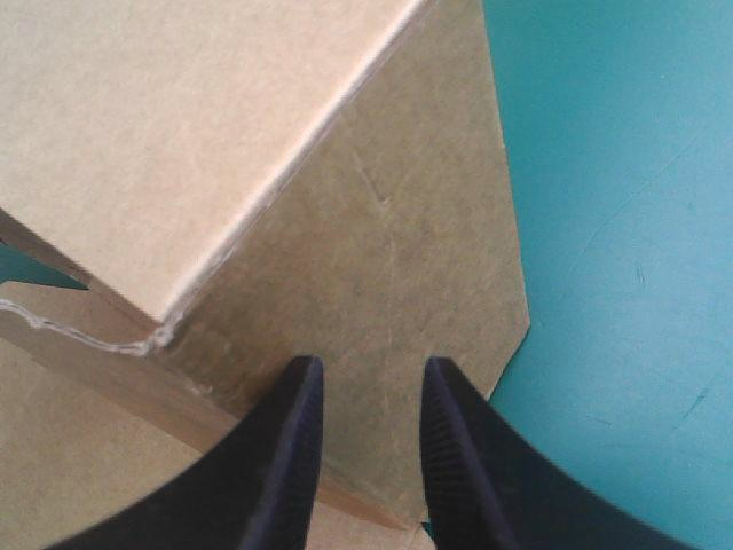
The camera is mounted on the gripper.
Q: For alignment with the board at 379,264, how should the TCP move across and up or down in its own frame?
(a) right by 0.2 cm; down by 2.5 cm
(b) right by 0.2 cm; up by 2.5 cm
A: (b)
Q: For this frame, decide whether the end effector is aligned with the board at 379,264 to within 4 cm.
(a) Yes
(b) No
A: (a)
